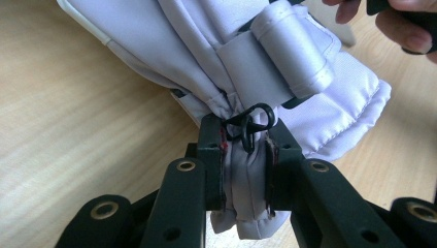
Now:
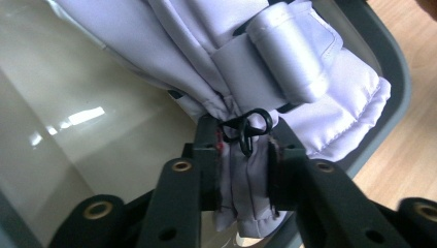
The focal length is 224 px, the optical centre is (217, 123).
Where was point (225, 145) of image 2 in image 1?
moved
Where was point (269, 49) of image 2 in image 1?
moved
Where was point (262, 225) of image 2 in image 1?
moved
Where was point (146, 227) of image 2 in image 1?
on the gripper
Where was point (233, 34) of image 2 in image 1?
moved
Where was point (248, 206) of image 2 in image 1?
moved
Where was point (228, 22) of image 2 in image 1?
moved
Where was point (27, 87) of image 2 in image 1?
out of view
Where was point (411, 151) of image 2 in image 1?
out of view
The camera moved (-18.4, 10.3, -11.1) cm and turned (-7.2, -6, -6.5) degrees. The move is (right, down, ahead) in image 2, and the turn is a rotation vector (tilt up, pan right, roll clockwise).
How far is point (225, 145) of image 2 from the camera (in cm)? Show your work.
Match in image 1: it moved, so can't triangulate
Depth by eye ≈ 9.5 cm
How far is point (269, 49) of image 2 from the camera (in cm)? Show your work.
Match in image 1: it moved, so can't triangulate
Depth by eye ≈ 7.8 cm
